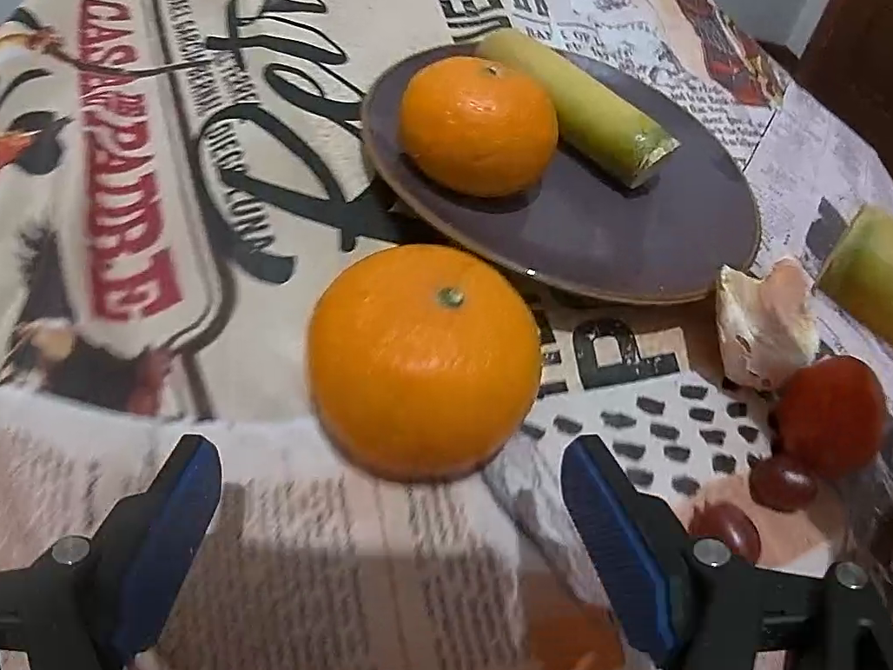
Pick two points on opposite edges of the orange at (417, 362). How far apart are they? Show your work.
Real span ≈ 6.2 cm
Endpoints: (308, 371), (540, 352)
Apparent span = √((540 − 308)² + (371 − 352)²) = 233 px
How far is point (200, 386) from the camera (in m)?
0.168
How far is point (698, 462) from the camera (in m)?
0.158
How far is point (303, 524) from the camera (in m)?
0.143
